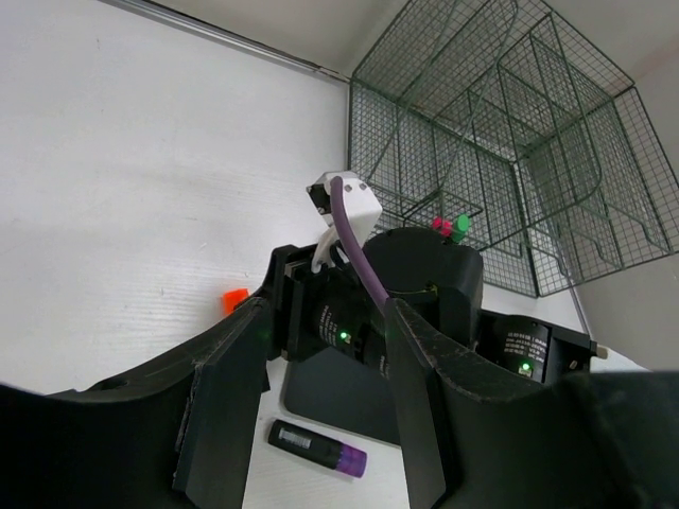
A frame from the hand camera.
Tell me if the purple-capped marker at (318,448) is wider than 40 millimetres. (yes/no)
Answer:
no
